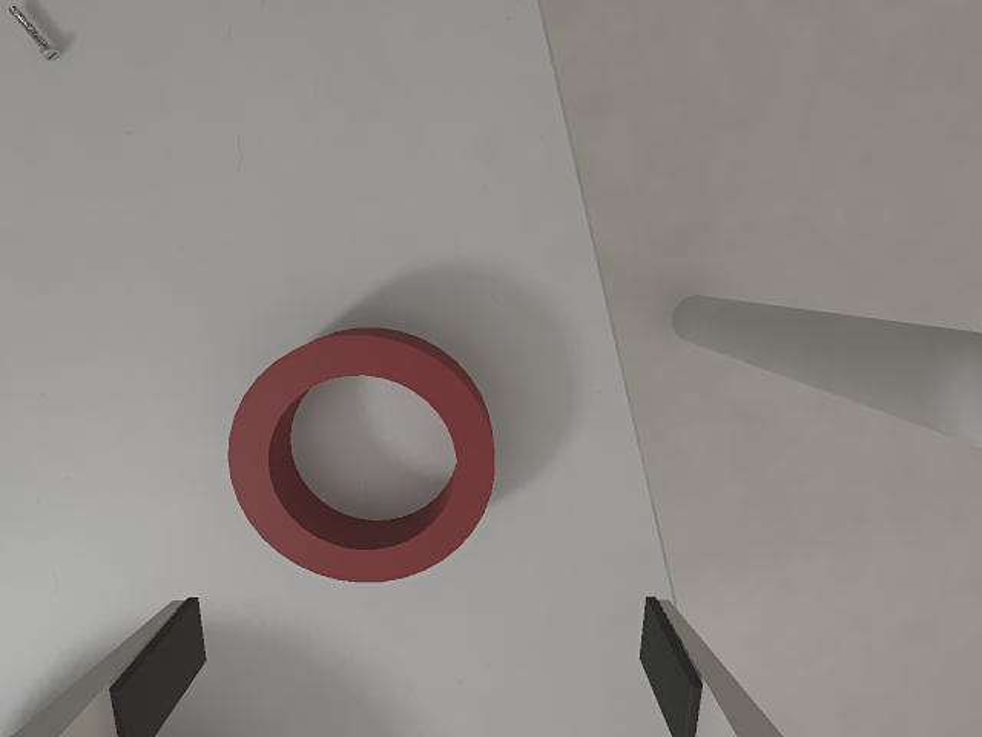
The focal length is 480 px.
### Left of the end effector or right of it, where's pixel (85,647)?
left

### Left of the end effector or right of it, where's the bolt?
left

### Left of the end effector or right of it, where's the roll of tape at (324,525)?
left

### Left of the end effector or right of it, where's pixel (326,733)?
left

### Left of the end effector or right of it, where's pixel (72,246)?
left

